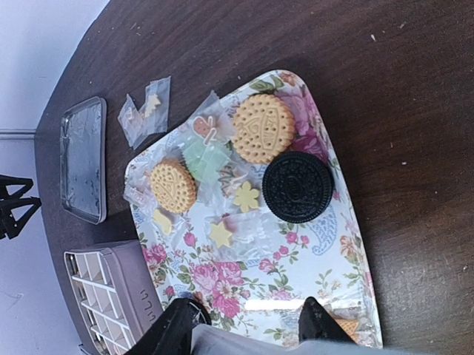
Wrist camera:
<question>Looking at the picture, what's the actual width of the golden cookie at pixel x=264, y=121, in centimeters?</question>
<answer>4.6 centimeters</answer>
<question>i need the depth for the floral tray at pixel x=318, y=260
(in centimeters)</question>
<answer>16.0 centimeters</answer>
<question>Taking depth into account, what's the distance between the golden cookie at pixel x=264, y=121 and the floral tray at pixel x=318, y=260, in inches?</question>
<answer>4.0 inches</answer>
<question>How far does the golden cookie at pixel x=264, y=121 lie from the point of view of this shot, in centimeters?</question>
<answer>16.6 centimeters</answer>
